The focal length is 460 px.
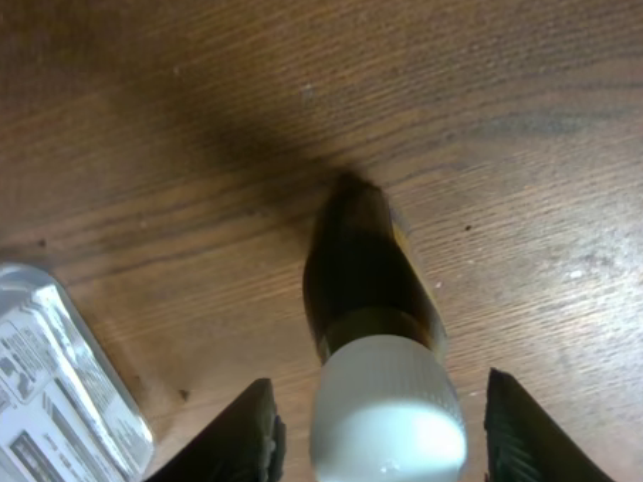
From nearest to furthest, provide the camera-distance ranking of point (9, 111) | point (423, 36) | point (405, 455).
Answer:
1. point (405, 455)
2. point (423, 36)
3. point (9, 111)

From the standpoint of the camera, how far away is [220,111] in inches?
6.79

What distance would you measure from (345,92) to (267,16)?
0.04 metres

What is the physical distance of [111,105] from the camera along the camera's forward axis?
0.17m

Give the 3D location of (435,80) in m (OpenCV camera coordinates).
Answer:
(0.041, -0.058, 0.163)

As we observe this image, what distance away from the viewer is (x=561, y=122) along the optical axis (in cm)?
16.4

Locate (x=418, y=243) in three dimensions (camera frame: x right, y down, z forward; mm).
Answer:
(40, 1, 186)

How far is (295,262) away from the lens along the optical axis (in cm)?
19.3

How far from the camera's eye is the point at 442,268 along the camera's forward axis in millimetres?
189

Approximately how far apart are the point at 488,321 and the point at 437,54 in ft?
0.37

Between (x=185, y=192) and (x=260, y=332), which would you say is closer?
(x=185, y=192)

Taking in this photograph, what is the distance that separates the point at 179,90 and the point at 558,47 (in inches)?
5.39

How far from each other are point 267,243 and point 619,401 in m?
0.18

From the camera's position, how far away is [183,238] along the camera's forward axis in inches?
7.57

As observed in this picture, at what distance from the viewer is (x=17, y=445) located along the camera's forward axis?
0.509ft

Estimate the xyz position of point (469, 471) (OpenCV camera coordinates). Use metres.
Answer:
(0.075, 0.118, 0.229)

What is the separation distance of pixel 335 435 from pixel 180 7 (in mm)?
148

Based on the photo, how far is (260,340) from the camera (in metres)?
0.21

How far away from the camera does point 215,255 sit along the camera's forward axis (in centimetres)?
19.4

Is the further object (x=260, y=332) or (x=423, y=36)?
(x=260, y=332)

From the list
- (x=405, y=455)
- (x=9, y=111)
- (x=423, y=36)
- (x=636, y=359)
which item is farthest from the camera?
(x=636, y=359)

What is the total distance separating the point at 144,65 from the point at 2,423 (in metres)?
0.13
